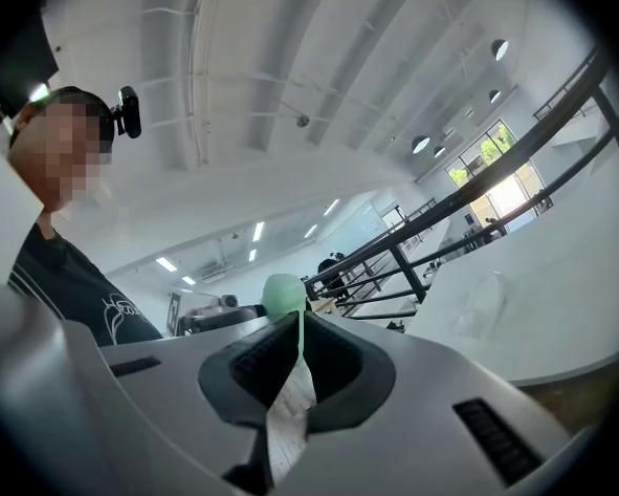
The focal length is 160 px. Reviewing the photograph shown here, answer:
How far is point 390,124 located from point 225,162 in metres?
4.804

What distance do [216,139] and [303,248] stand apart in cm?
558.0

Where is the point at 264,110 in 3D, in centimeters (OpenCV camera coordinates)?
(-76.5, -237.8, 212.1)

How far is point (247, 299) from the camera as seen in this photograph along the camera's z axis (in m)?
6.306

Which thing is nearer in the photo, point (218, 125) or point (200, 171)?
point (218, 125)

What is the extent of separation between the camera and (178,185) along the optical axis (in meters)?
1.978

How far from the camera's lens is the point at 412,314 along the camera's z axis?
3.426 feet

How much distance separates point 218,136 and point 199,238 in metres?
1.734

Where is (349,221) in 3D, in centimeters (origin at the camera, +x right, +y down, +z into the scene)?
(170.7, -111.0, 659.6)

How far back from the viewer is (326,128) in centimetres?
315.8

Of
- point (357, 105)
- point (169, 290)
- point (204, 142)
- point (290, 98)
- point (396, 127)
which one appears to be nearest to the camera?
point (204, 142)

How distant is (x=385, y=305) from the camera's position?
9.125ft

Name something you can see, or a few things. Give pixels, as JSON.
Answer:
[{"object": "soap", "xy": [282, 289]}]

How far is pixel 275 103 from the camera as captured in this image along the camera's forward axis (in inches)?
78.81

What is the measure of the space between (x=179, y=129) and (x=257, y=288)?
6.148 m

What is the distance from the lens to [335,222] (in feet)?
22.858

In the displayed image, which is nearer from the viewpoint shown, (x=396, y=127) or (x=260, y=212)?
(x=260, y=212)

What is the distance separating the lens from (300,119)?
6.213 ft
